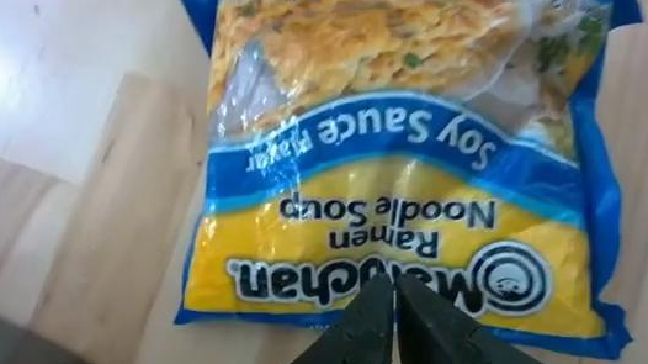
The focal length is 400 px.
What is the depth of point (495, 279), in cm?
11.4
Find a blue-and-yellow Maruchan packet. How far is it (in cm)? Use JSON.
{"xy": [415, 143], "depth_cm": 11.4}
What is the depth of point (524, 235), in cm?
11.4
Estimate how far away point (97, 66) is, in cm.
15.6
